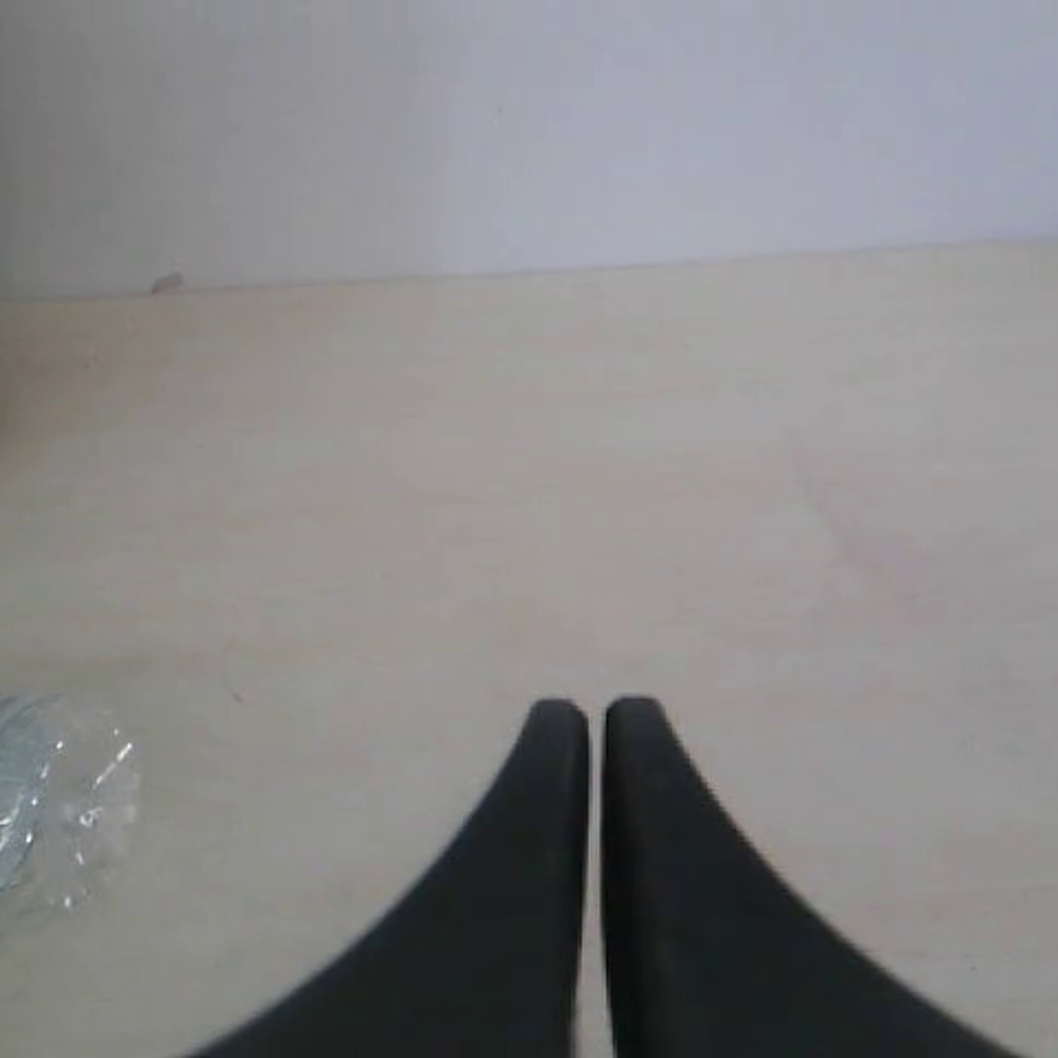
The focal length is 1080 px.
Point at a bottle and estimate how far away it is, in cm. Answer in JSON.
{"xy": [23, 781], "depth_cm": 33.8}
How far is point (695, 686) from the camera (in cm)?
36.8
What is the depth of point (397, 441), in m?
0.510
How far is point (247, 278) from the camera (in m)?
0.662
